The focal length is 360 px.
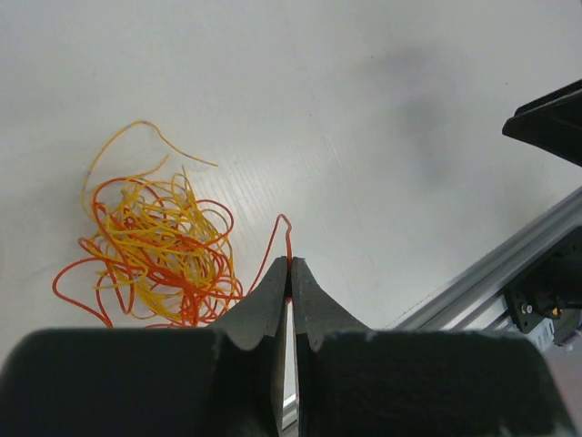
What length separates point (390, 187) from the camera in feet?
1.18

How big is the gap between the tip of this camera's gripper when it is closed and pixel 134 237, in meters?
0.14

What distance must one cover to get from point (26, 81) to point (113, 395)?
28.7 cm

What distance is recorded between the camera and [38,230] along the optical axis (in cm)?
24.6

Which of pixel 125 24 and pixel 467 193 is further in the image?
pixel 467 193

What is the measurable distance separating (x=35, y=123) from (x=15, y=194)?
5.0 cm

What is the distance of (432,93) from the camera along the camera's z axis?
0.38m

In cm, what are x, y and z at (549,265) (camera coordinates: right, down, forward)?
(35.3, 4.9, 45.4)

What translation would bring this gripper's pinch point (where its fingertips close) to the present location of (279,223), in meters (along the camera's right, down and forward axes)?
(0.000, -0.020, 0.163)

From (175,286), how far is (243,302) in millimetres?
175

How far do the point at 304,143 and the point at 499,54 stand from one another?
0.999ft

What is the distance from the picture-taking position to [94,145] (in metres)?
0.26

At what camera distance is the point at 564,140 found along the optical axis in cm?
25.4

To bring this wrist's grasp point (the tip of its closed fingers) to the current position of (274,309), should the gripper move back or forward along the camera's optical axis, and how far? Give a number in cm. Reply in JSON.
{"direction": "back", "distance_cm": 6.0}

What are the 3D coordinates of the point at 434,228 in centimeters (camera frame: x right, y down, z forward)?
(16.7, 0.1, 38.4)

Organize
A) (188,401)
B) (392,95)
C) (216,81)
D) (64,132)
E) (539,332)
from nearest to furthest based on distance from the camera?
1. (188,401)
2. (64,132)
3. (216,81)
4. (392,95)
5. (539,332)

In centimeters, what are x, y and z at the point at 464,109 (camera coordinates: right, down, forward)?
(21.0, -13.4, 39.9)

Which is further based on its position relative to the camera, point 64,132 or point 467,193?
point 467,193

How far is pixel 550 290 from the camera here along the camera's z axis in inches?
17.52

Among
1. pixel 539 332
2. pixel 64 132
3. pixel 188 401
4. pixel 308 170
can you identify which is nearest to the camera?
pixel 188 401

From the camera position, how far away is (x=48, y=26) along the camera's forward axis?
24.7cm

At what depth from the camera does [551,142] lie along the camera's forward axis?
26.0cm

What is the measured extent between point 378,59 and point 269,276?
1.031 ft

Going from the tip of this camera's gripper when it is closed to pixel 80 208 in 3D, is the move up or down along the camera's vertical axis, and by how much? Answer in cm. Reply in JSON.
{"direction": "up", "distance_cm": 3.0}

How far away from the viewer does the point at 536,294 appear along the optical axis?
0.43 meters

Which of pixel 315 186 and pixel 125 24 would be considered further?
pixel 315 186

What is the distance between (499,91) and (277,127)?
1.000 feet
